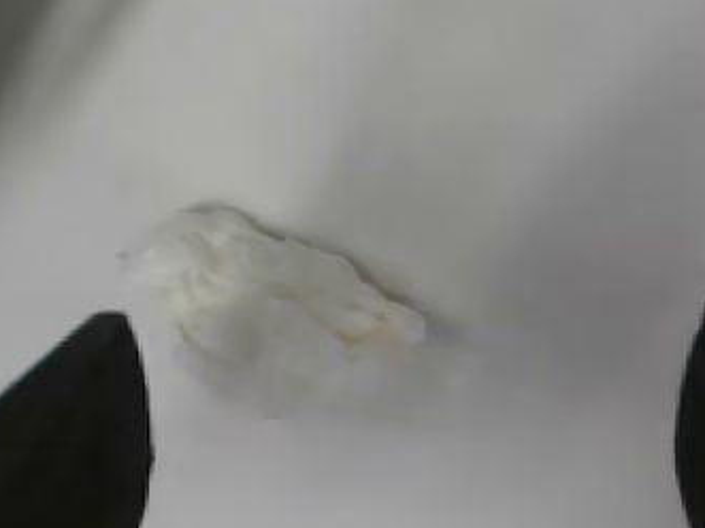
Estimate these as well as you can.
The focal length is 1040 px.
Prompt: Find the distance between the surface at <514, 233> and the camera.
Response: The camera is 20.7 centimetres from the surface at <514, 233>.

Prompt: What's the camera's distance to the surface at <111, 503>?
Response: About 11.3 centimetres from the camera.

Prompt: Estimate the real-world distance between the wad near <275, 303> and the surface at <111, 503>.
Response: ~11.0 centimetres

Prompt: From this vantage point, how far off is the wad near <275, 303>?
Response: 22.1 centimetres, roughly.

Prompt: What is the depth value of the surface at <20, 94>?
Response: 21.3 centimetres.

